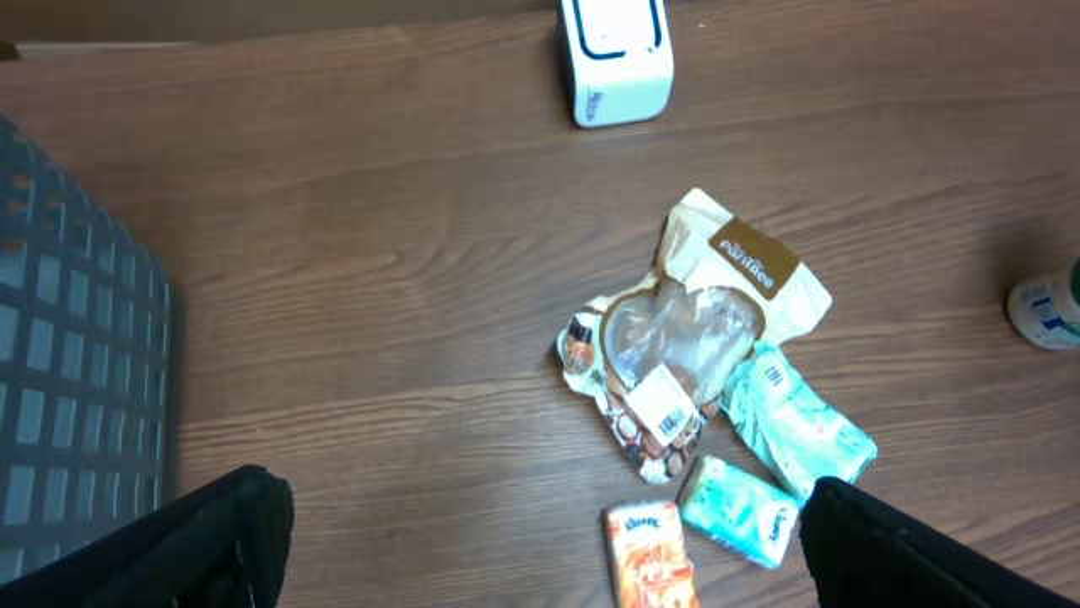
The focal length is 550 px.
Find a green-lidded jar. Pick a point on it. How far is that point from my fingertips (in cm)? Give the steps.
Where the fingertips would meet: at (536, 499), depth ≈ 9.5 cm
Green-lidded jar: at (1043, 298), depth ≈ 44.0 cm
Forward = object depth − fingertip depth = 44.0 − 9.5 = 34.5 cm
Right of the fingertips ≈ 40.8 cm
Down from the fingertips ≈ -4.0 cm
Total distance = √(forward² + right² + down²) = √(34.5² + 40.8² + (-4.0)²) = 53.6 cm
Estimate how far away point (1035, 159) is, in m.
0.527
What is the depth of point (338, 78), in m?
0.530
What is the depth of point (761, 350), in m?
0.440
